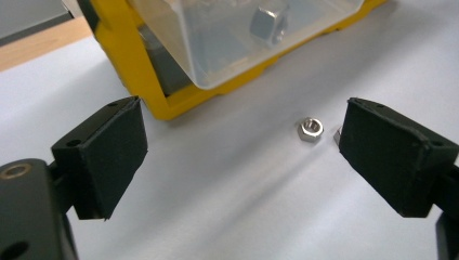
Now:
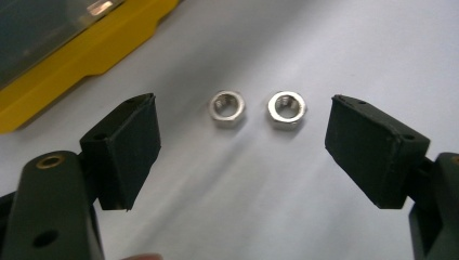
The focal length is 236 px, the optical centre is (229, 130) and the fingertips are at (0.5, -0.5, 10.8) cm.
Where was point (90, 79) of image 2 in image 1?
[219, 96]
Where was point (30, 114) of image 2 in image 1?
[183, 111]
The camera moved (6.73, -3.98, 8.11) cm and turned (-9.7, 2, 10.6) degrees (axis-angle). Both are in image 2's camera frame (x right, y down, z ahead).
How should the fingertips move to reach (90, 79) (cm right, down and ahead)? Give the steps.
Match in image 1: (219, 96)
Lens distortion: small
Corrected for the turn = (219, 96) rotated by (9.7, -2, -10.6) degrees = (200, 57)
Disparity in x = 200 - 90 = 110 px
Pixels from centre = 200 - 229 = -29 px
Depth = (focal length * move right - pixels from centre * move ahead) / disparity = (236 * 6.73 - (-29) * 8.11) / 110 = (1588.28 - (-235.19)) / 110 = 1823.47 / 110 = 16.6 cm
Right of the camera = (x - centre x) * depth / focal length = (90 - 229) * 16.6 / 236 = -9.8 cm
Down from the camera = (y - centre y) * depth / focal length = (79 - 130) * 16.6 / 236 = -3.6 cm
Offset = (right, down, depth) - fingertips = (-9.8, -3.6, 16.6) - (0.5, -0.5, 10.8) = (-10.3, -3.1, 5.8) cm
Would the fingertips close on that exact spot? no
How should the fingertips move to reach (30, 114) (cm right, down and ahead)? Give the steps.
Match in image 1: (183, 111)
Lens distortion: small
Corrected for the turn = (183, 111) rotated by (9.7, -2, -10.6) degrees = (167, 80)
Disparity in x = 167 - 30 = 137 px
Pixels from centre = 167 - 229 = -62 px
Depth = (focal length * move right - pixels from centre * move ahead) / disparity = (236 * 6.73 - (-62) * 8.11) / 137 = (1588.28 - (-502.82)) / 137 = 2091.1 / 137 = 15.3 cm
Right of the camera = (x - centre x) * depth / focal length = (30 - 229) * 15.3 / 236 = -12.9 cm
Down from the camera = (y - centre y) * depth / focal length = (114 - 130) * 15.3 / 236 = -1.0 cm
Offset = (right, down, depth) - fingertips = (-12.9, -1.0, 15.3) - (0.5, -0.5, 10.8) = (-13.4, -0.5, 4.5) cm
Would the fingertips close on that exact spot? no
